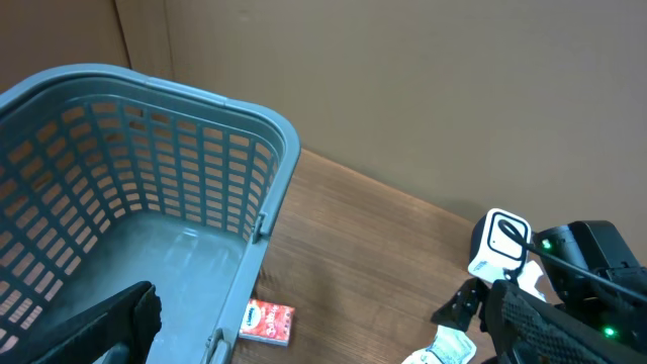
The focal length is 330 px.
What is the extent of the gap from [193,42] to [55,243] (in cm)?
49.2

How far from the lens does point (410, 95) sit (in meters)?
0.616

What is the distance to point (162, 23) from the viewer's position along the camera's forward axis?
698 mm

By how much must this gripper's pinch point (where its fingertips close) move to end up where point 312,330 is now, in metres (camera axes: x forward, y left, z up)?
(0.415, 0.017, -0.196)

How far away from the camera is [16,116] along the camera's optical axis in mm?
334

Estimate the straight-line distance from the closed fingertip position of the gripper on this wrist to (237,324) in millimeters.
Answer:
171

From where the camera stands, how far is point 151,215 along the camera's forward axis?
0.541 meters

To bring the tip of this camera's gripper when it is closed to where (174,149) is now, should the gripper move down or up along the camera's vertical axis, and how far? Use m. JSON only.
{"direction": "up", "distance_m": 0.079}

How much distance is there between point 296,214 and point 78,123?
37.9 cm

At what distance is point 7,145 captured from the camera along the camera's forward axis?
33.1cm

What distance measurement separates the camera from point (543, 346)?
7.2cm

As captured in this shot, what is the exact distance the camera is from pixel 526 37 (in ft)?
1.613

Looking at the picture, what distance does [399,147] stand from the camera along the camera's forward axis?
696mm

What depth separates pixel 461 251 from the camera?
66.9 centimetres

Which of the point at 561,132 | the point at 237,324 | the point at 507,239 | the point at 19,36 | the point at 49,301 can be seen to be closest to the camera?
the point at 237,324

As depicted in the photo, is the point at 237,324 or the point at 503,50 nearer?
the point at 237,324

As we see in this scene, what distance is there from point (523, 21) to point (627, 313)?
412 millimetres

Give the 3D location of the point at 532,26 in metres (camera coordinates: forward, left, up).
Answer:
(0.480, -0.308, 0.232)

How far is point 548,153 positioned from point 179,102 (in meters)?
0.614

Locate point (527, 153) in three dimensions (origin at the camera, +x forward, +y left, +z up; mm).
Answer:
(604, -376, 56)

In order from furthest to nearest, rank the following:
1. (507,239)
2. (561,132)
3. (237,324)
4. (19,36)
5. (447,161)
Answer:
(447,161) → (507,239) → (561,132) → (19,36) → (237,324)

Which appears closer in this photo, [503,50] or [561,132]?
[503,50]

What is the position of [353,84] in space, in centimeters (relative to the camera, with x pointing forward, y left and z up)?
(64.4, -5.7, 19.4)

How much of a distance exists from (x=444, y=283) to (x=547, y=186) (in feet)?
0.905

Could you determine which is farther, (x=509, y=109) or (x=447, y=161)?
(x=447, y=161)

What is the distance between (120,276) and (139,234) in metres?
0.072

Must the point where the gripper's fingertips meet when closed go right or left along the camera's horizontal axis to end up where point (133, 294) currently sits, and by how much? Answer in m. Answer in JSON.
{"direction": "left", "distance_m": 0.048}
